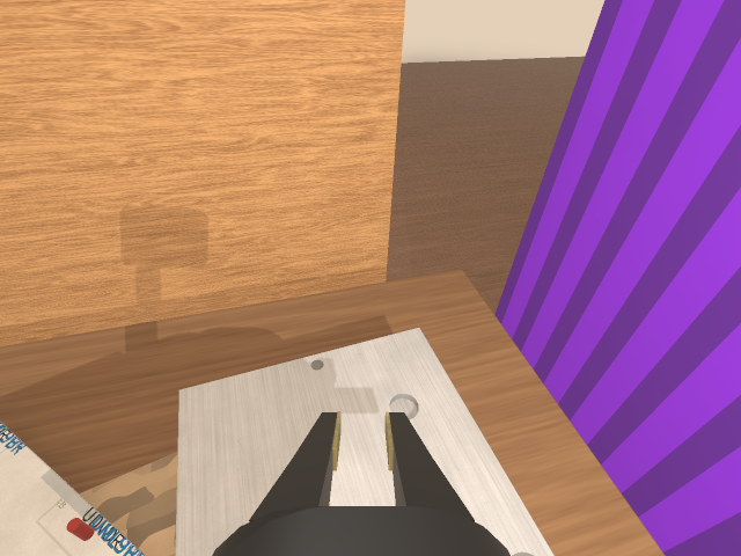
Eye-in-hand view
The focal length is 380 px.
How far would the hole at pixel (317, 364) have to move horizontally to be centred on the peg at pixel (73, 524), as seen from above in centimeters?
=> 16.8 centimetres
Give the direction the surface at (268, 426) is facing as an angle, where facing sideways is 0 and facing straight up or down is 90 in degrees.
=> 90 deg
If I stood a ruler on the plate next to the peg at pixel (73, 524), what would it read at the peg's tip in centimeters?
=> 1.9 centimetres
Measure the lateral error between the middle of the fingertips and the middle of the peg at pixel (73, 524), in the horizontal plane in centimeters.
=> 17.5 centimetres
